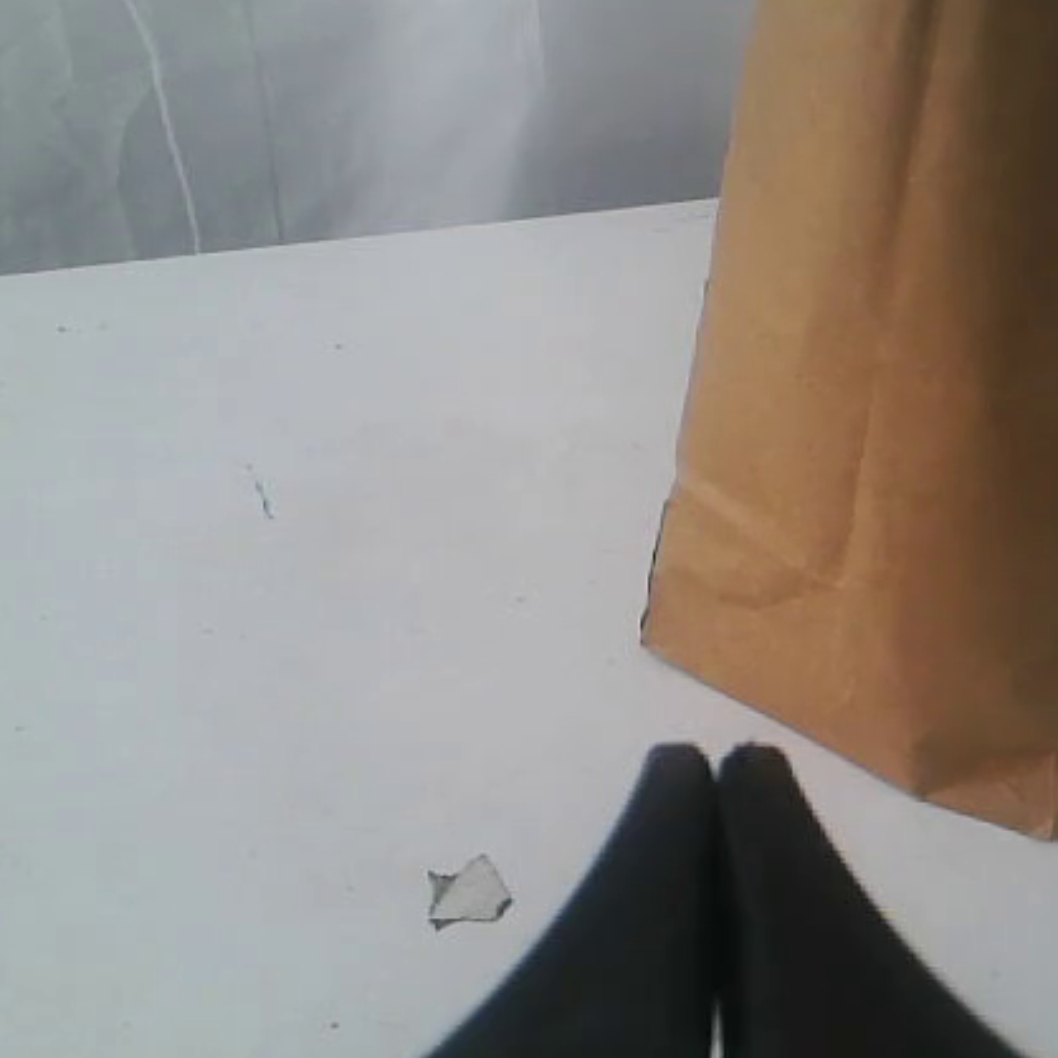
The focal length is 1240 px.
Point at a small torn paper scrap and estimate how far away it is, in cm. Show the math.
Position in the image: (469, 894)
Opposite edges: (430, 906), (503, 883)
Size in pixels = sqrt((503 - 430)^2 + (906 - 883)^2) = 77 px
Physical size: about 1.8 cm
Distance from the camera = focal length * physical size / size in pixels = 1240 * 1.8 / 77 = 29.0 cm
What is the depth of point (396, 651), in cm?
39.6
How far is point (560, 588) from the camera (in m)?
0.43
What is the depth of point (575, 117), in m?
0.76
